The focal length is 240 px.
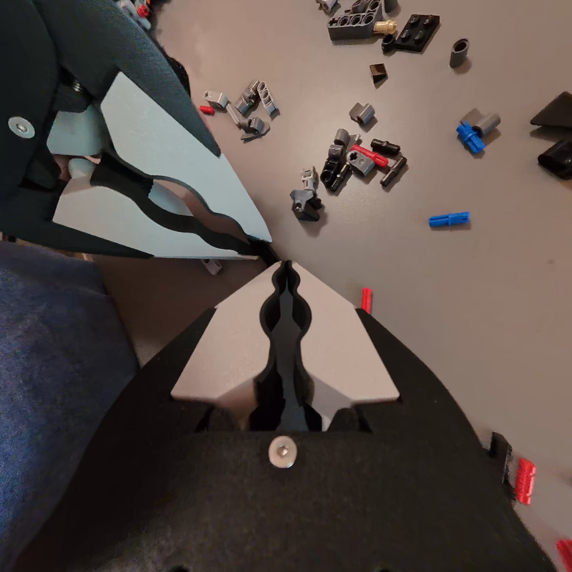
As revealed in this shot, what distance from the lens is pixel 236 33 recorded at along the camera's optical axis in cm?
20.0

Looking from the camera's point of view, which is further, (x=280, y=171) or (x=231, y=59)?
(x=231, y=59)

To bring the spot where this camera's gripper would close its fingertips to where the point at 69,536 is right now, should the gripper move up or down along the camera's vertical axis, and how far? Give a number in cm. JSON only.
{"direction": "down", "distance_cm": 5.8}

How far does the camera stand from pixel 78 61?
0.07 meters

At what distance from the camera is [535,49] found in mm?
109

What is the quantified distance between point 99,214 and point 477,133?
176mm

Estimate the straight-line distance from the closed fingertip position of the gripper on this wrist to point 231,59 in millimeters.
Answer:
187

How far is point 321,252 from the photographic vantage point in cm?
14.7

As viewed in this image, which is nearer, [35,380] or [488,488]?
[488,488]

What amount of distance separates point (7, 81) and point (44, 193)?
35mm

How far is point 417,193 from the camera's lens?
12.6 centimetres

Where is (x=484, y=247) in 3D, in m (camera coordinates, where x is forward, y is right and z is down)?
(0.111, 0.091, -0.018)

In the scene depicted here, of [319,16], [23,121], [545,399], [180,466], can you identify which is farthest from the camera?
[319,16]

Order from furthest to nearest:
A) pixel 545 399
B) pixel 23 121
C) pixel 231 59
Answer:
pixel 231 59 → pixel 545 399 → pixel 23 121

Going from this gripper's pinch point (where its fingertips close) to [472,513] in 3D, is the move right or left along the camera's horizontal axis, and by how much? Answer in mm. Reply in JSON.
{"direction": "right", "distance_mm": 32}

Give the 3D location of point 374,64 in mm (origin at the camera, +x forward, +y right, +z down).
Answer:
(139, 51, -128)

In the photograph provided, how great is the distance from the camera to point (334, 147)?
5.59 inches

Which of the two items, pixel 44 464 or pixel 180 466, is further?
pixel 44 464

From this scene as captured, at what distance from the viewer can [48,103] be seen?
7.5 cm

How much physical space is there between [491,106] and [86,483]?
0.20 m

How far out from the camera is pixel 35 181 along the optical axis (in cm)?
8.8

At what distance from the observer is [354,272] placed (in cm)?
13.7

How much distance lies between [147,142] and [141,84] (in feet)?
0.06

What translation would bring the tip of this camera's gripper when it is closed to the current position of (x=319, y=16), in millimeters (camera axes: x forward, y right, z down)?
(12, 23, -170)

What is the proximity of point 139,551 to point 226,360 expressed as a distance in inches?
1.61

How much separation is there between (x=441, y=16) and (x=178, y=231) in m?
0.18

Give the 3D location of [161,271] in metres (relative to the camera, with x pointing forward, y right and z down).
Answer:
(0.214, -0.111, -0.013)
